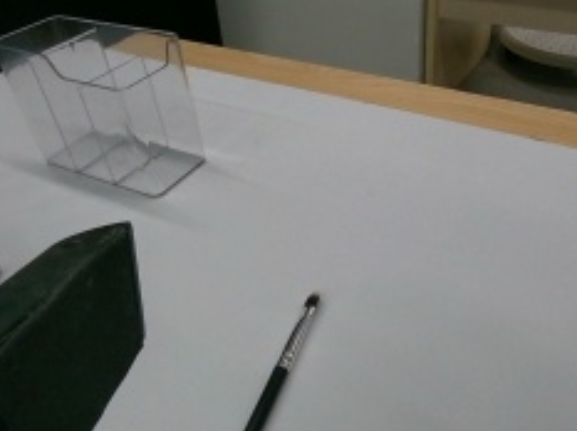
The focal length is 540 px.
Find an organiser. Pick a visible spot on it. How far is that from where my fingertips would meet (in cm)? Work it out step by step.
Where the fingertips would meet: pixel (383, 239), depth ≈ 11.2 cm
Organiser: pixel (110, 139), depth ≈ 36.7 cm
Ahead = object depth - fingertip depth = 36.7 - 11.2 = 25.5 cm
Right of the fingertips ≈ -16.6 cm
Down from the fingertips ≈ -5.3 cm
Distance = √(ahead² + right² + down²) = √(25.5² + (-16.6)² + (-5.3)²) = 30.9 cm
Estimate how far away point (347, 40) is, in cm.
164.7
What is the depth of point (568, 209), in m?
0.352
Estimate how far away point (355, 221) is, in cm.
35.4
